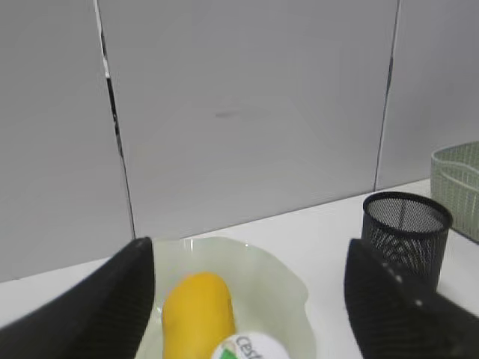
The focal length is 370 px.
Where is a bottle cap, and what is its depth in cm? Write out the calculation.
Location: (251, 348)
Edge pixels: (218, 345), (281, 345)
Apparent span = 281 - 218 = 63 px
Actual span ≈ 2.4 cm
Depth = focal length * actual span / apparent span = 370 * 2.4 / 63 = 14.1 cm
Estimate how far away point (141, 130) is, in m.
0.431
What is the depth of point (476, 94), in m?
0.628
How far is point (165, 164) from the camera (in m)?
0.460
